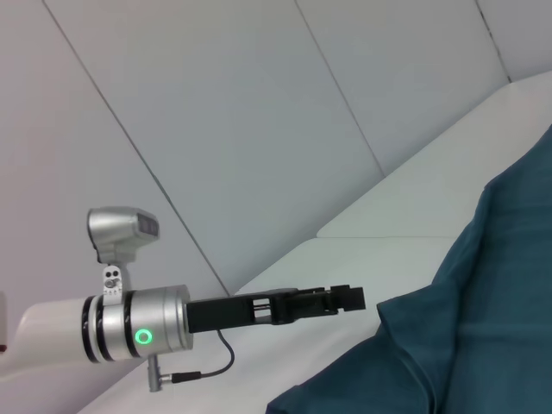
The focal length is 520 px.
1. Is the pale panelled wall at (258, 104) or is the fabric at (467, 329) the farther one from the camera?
The pale panelled wall sits farther back.
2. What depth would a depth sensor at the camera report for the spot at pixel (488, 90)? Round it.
It's about 1.14 m away.
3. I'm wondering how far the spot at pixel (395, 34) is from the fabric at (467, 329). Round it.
My estimate is 0.76 m.
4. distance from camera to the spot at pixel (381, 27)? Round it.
Somewhere near 1.02 m.
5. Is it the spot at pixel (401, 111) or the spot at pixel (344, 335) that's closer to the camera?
Pretty sure it's the spot at pixel (344, 335).
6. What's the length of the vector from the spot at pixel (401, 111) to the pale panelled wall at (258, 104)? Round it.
It's about 0.31 m.
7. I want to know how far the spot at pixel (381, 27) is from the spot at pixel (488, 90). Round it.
About 0.29 m apart.
